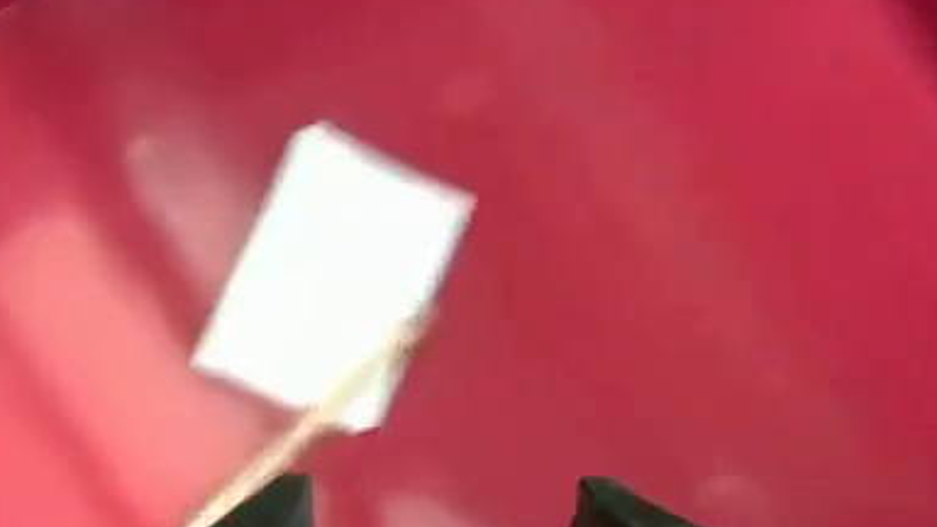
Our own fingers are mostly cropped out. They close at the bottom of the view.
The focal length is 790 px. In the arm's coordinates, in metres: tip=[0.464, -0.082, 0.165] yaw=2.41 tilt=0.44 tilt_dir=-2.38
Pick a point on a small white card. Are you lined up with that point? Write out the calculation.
Small white card: pixel (330, 272)
Going straight down, the gripper lands at: (392, 458)
Offset right in the image ~ -0.021 m
Offset up in the image ~ 0.061 m
Image right, in the arm's axes = (cos(yaw), sin(yaw)) = (cos(2.41), sin(2.41)) = (-0.744, 0.668)
Image up, in the arm's axes = (-sin(yaw), cos(yaw)) = (-0.668, -0.744)
Move = offset right * image right + offset up * image up = -0.021 * (-0.744, 0.668) + 0.061 * (-0.668, -0.744) = (-0.025, -0.059) m
Goal = tip + move = (0.464, -0.082) + (-0.025, -0.059) = (0.439, -0.141) m
Distance to move = sqrt((-0.025)**2 + (-0.059)**2) = 0.064 m
Lined up (within 0.02 m)? 0.064 >= 0.02, so no
